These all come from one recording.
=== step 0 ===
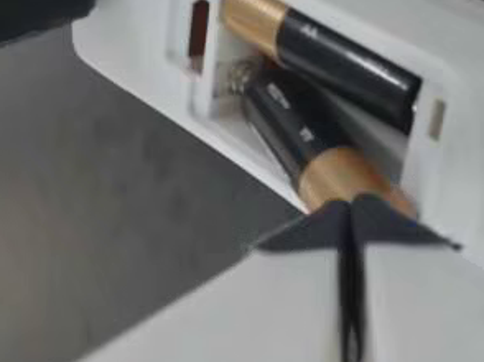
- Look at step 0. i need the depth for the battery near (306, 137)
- about 18.3 cm
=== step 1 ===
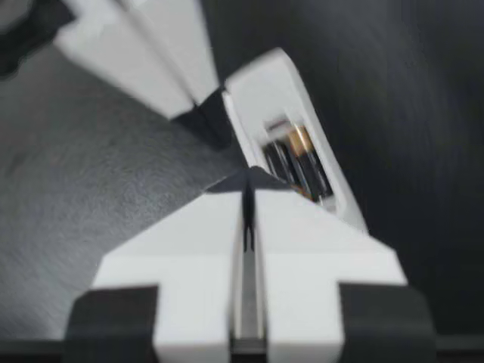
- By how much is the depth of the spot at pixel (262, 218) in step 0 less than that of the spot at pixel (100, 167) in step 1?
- 12.2 cm
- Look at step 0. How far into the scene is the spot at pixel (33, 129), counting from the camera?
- about 32.0 cm
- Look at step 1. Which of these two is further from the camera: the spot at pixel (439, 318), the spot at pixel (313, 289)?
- the spot at pixel (439, 318)
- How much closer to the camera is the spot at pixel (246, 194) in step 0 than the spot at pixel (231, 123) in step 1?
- 8.5 cm
